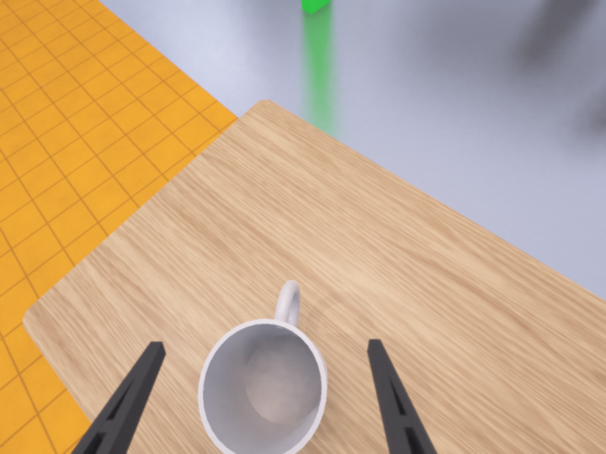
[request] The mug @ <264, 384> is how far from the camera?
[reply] ~27.4 cm
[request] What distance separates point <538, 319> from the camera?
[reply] ~28.1 cm
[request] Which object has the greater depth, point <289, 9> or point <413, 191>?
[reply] Point <289, 9>
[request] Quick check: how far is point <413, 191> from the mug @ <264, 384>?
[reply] ~25.2 cm
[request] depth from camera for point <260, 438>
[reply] ~20.9 cm
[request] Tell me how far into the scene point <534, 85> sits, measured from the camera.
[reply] ~118.5 cm
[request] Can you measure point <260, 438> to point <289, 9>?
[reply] ~176.8 cm
